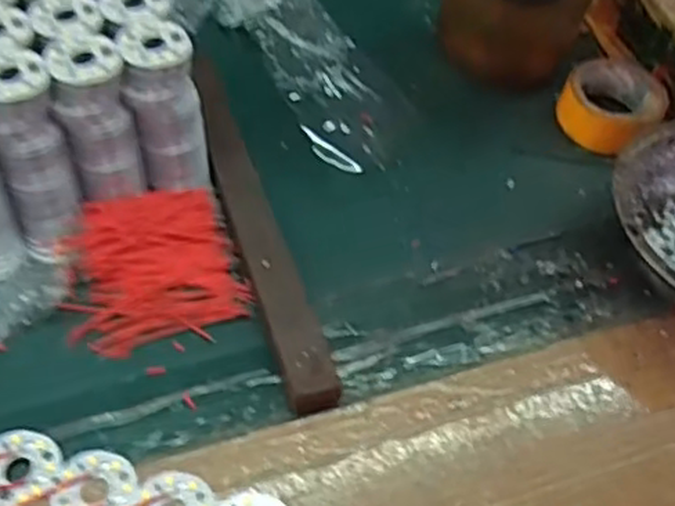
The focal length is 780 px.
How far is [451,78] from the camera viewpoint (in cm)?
45.9

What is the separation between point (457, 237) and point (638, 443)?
125 mm

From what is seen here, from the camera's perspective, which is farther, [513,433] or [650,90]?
[650,90]

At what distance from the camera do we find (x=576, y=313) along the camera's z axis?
0.366 m

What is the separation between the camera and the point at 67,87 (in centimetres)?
32.7

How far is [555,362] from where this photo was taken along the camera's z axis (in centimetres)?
34.3

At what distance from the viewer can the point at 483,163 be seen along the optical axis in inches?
16.52

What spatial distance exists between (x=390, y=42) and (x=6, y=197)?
24.6cm

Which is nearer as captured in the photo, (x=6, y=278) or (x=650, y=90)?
(x=6, y=278)

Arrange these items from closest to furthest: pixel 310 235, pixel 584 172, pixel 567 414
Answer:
pixel 567 414 < pixel 310 235 < pixel 584 172

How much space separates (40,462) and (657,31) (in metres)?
0.384

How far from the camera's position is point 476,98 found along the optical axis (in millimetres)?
454

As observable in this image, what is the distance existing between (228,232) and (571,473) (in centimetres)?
18.2

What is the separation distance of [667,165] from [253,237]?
213mm

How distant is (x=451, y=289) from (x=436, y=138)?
0.327 feet

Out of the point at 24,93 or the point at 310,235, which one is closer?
the point at 24,93

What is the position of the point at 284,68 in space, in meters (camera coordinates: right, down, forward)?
(-0.030, -0.105, 0.443)

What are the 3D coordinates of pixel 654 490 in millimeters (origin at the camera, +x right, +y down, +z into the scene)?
(127, 95, 314)

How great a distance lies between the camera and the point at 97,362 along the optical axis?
12.83 inches

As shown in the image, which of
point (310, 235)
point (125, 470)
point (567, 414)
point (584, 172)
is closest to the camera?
point (125, 470)

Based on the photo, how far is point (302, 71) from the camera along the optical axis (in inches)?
17.50

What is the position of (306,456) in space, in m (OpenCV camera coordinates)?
(-0.012, 0.080, 0.306)

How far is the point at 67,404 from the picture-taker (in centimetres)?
31.2
